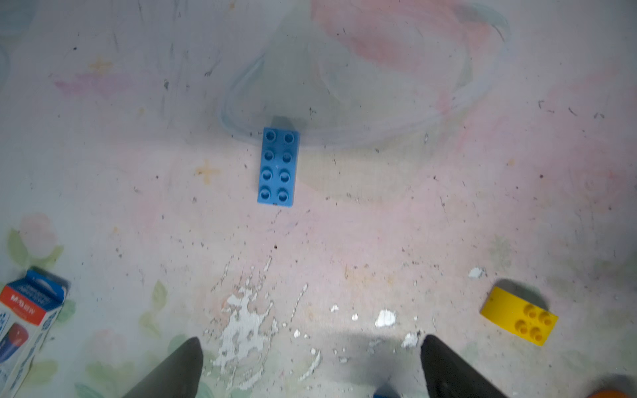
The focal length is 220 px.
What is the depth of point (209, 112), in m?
0.217
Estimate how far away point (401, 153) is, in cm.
21.8
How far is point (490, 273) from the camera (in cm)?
22.8
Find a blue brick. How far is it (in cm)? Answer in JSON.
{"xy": [278, 167], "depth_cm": 20.2}
